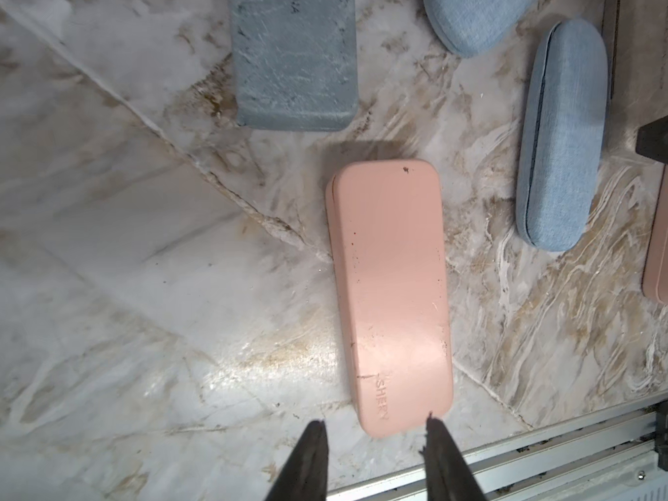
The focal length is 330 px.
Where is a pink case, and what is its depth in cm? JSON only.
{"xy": [389, 295], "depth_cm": 19.9}
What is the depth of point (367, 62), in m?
0.213
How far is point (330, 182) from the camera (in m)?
0.197
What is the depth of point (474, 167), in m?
0.246
